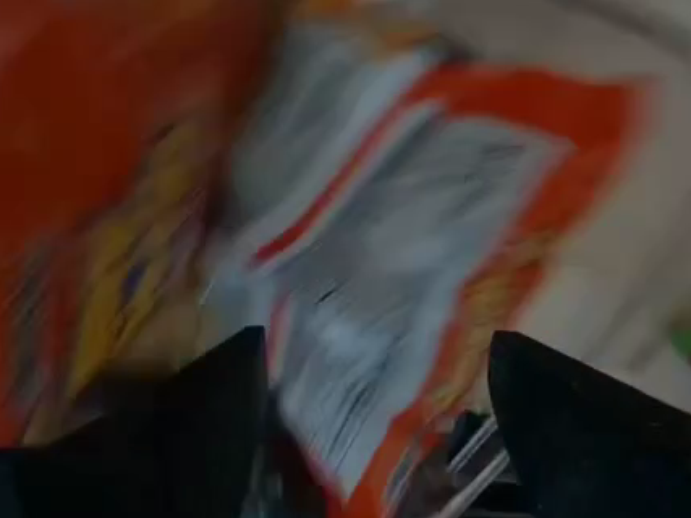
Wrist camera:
Q: As seen in the photo, which lies farther from the camera: the point at (x=604, y=483) or the point at (x=612, y=209)?
A: point at (x=612, y=209)
Q: In this picture, how far from the camera is the point at (x=690, y=245) in mm?
A: 246
Q: Is the camera more than 300 mm away from the point at (x=597, y=73)? (Y/N)
A: N.
Q: Tell me the distance between the camera and the point at (x=651, y=381). I need it in mm.
A: 293
